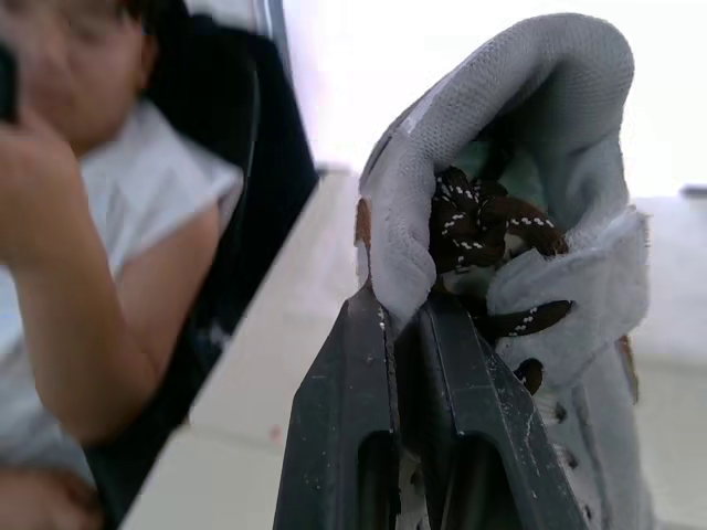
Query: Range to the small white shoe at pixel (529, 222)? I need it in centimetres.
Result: 8.3 cm
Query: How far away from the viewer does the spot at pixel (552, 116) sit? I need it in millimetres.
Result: 88 mm
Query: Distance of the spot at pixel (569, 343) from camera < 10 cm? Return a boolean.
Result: True
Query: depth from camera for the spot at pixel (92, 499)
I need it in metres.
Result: 0.453 m
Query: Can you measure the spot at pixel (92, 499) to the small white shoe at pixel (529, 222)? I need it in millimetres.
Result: 549 mm
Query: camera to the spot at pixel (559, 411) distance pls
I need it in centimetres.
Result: 8.6 cm
